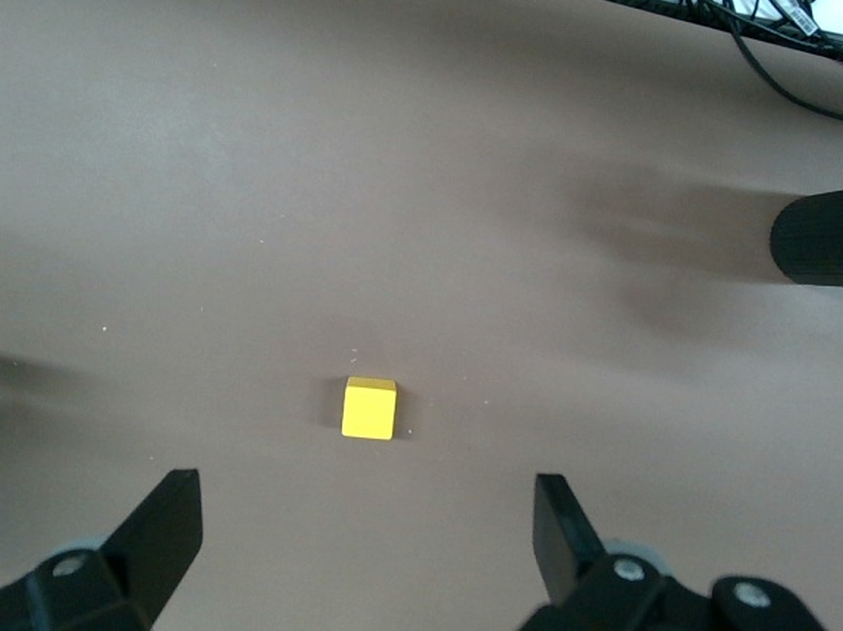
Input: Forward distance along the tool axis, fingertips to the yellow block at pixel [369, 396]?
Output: Around 38.1 centimeters
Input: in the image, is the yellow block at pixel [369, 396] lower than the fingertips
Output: No
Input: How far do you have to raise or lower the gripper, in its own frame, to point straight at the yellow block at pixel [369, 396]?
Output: 9.8 centimeters down
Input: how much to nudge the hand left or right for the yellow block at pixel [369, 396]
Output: 2.6 centimeters to the left
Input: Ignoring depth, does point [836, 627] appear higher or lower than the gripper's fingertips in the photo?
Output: Lower
